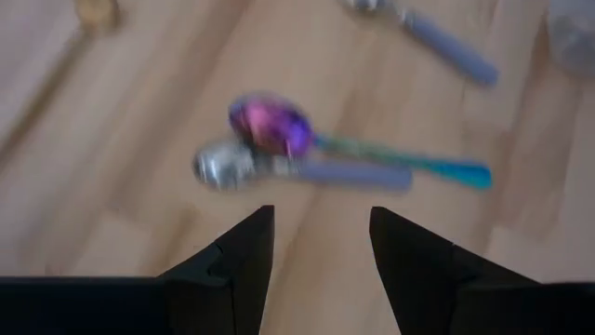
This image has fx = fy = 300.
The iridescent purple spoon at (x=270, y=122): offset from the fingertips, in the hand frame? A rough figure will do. 3 cm to the left, 1 cm up and 11 cm forward
